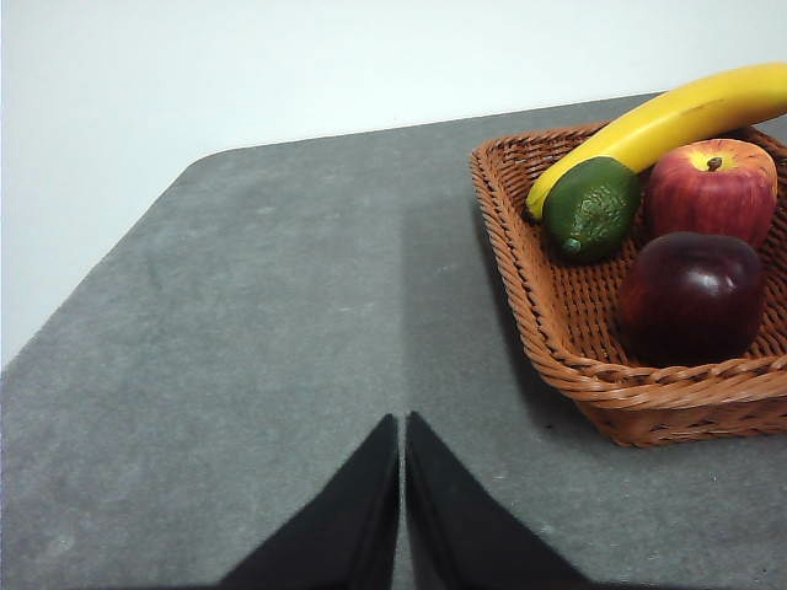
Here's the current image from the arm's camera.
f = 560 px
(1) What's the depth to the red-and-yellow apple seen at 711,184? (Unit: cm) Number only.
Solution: 30.1
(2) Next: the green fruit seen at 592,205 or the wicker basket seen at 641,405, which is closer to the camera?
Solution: wicker basket
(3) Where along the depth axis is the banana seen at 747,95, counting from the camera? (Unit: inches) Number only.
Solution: 14.0
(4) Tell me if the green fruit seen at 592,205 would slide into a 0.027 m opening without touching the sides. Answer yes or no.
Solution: No
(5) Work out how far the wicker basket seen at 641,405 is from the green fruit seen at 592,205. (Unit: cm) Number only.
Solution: 16.5
